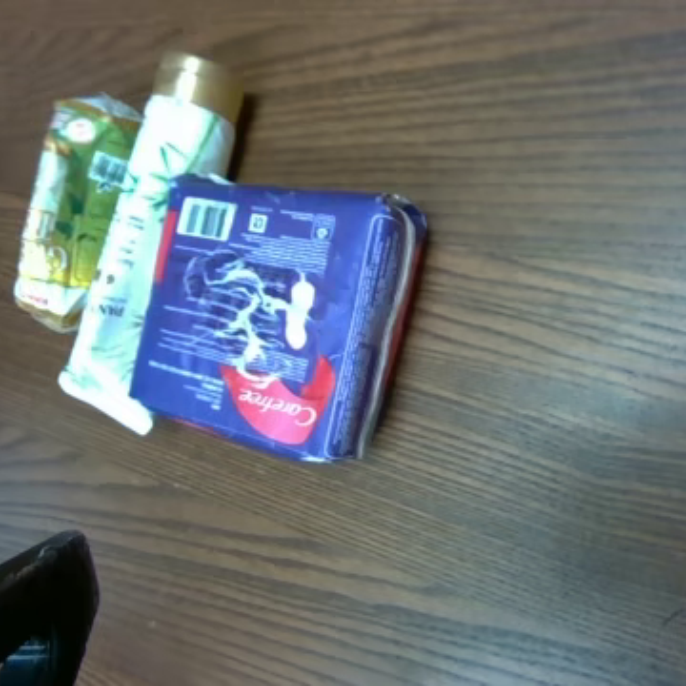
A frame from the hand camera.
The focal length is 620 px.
What's the depth to the small barcode at x=208, y=216? Use centimetres.

29.8 cm

From the tips of the fingers, how far is it to the purple packet at x=288, y=263? Use centimetres.

20.2 cm

Which horizontal and vertical shift centers the end effector on the small barcode at x=208, y=216? Use centimetres.

9.0 cm left, 0.2 cm up

